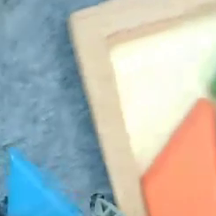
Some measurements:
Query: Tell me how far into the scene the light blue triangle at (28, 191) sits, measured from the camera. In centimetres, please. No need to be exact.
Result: About 12 cm from the camera.
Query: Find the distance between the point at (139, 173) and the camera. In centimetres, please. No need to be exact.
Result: About 14 cm.
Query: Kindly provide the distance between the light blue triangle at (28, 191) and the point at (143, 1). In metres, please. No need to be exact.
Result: Roughly 0.06 m.
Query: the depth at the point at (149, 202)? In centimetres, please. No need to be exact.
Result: The camera is 13 cm from the point at (149, 202).
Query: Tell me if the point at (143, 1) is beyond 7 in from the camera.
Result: no
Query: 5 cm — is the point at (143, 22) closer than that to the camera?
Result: no
